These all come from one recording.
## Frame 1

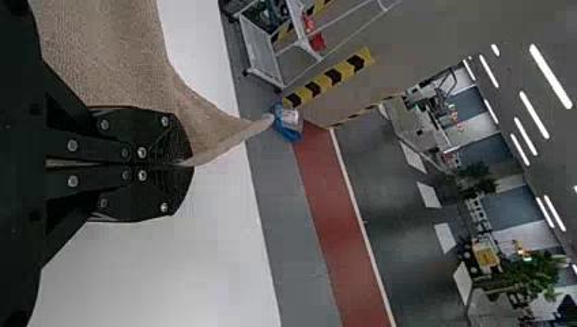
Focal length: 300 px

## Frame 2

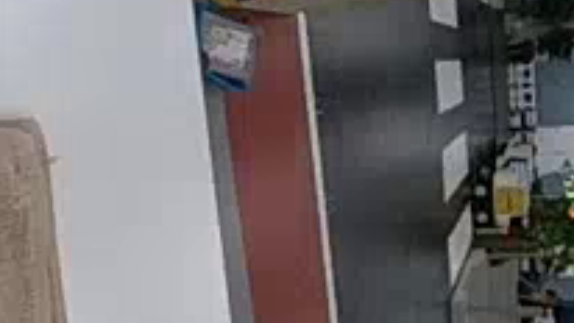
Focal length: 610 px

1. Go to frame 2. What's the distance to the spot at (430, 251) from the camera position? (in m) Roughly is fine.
5.8 meters
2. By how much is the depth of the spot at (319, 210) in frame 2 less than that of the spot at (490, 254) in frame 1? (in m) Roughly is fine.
3.9 meters
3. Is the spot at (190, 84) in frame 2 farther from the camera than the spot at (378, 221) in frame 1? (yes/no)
No
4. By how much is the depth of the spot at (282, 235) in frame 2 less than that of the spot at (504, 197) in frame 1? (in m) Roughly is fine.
10.2 meters
